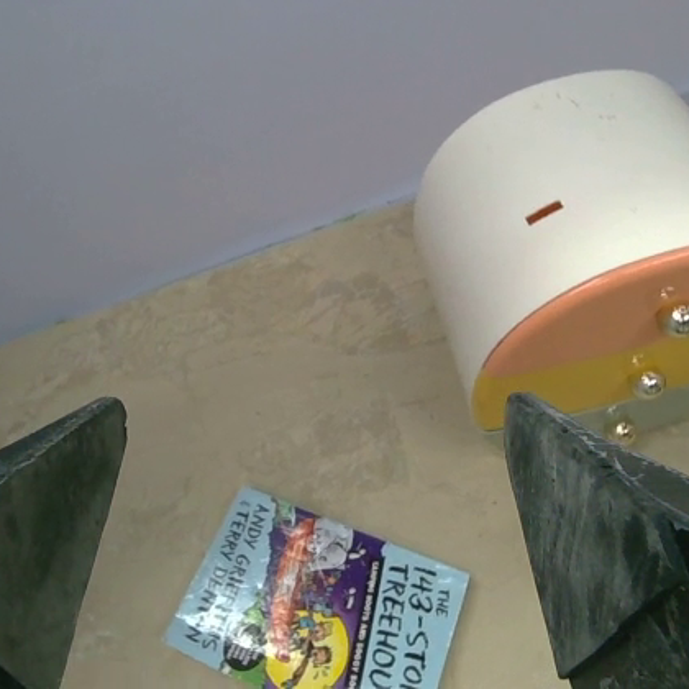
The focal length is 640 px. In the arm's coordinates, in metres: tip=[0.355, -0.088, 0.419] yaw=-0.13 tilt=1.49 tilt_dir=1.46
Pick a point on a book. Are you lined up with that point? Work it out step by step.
Book: pixel (301, 599)
Spot straight below the gripper: (402, 660)
Offset right in the picture ≈ -0.074 m
Offset up in the picture ≈ 0.042 m
Picture right, in the arm's axes = (cos(yaw), sin(yaw)) = (cos(-0.13), sin(-0.13)) = (0.992, -0.130)
Picture up, in the arm's axes = (-sin(yaw), cos(yaw)) = (0.130, 0.992)
Move = offset right × picture right + offset up × picture up = -0.074 × (0.992, -0.130) + 0.042 × (0.130, 0.992) = (-0.068, 0.051) m
New position = tip + move = (0.355, -0.088) + (-0.068, 0.051) = (0.287, -0.037) m
Length of the move = √((-0.068)² + 0.051²) = 0.085 m
Lined up (within 0.02 m)? 0.085 ≥ 0.02, so no
